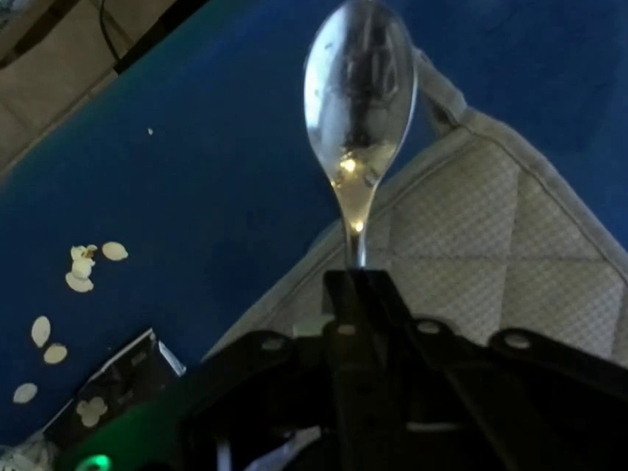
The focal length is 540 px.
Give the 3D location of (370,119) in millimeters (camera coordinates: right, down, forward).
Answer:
(17, -37, 172)

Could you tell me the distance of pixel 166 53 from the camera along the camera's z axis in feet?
1.13

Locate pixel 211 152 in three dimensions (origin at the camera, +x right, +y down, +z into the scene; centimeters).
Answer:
(-6.9, -5.6, 35.9)

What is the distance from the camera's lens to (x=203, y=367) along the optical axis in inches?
4.34

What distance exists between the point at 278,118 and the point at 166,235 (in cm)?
11.2

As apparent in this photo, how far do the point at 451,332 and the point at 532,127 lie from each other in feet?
0.93

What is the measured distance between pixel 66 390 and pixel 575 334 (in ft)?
1.11

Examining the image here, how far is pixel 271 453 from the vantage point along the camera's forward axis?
11.9 cm

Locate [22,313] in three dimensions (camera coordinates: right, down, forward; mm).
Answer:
(-213, 57, 374)

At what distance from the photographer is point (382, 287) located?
0.16m

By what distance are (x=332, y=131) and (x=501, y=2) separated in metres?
0.24

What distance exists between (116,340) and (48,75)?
951 millimetres

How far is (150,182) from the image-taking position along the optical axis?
1.179 feet

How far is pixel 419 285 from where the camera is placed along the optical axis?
0.25m

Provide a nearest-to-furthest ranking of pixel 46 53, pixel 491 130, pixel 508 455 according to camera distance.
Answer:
pixel 508 455, pixel 491 130, pixel 46 53

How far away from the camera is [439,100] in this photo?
0.24 m

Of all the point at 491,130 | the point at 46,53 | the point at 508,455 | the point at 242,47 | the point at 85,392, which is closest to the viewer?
the point at 508,455

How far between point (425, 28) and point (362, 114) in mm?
214

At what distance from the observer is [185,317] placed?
38.3 centimetres

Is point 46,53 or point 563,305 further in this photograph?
point 46,53

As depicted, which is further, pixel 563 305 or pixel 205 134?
pixel 205 134

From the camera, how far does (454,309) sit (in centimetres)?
25.6

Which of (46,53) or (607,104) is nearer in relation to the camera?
(607,104)
